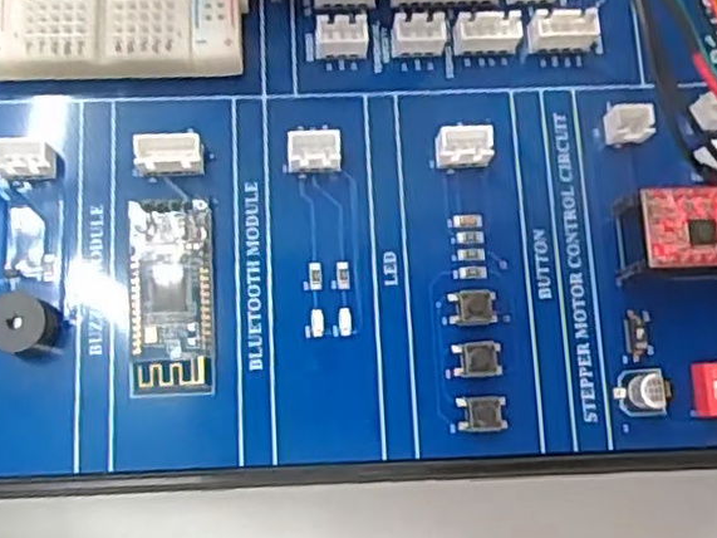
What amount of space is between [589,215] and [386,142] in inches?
1.77

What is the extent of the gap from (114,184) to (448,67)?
74 mm

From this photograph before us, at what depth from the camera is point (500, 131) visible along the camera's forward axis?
0.17 metres

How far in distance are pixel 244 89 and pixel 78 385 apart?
0.225 feet

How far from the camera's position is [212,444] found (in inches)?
6.18

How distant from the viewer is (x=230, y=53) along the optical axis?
0.534 ft

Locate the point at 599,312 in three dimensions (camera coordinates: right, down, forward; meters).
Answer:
(0.049, 0.009, 0.169)

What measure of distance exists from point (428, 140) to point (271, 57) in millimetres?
38

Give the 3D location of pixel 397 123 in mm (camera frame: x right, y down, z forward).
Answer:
(8, -30, 173)

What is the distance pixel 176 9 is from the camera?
164 millimetres

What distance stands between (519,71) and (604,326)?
0.185ft

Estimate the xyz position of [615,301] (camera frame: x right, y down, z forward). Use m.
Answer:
(0.052, 0.006, 0.169)

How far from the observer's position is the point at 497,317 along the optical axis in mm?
165

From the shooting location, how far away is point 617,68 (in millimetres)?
177

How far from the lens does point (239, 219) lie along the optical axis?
0.17 meters

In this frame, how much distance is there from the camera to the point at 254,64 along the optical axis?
173mm

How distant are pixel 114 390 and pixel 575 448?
0.09 metres

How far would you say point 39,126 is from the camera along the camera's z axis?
0.545 ft
